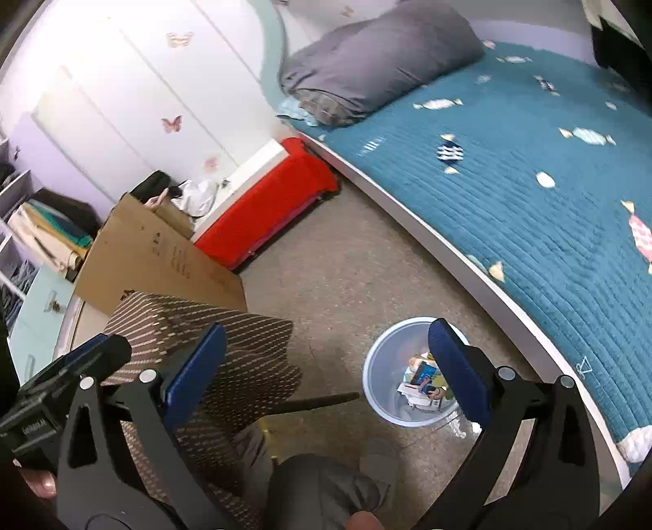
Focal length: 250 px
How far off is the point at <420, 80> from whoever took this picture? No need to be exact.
77 cm
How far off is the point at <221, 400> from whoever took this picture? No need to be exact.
28 cm
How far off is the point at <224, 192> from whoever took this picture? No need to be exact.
127 cm
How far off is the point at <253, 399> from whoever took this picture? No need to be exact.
34 cm
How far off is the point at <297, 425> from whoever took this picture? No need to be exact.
76 cm
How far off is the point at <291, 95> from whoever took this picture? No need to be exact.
117 cm
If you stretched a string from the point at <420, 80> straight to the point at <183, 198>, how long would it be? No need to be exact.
127 cm
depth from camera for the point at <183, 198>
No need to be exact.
118 cm
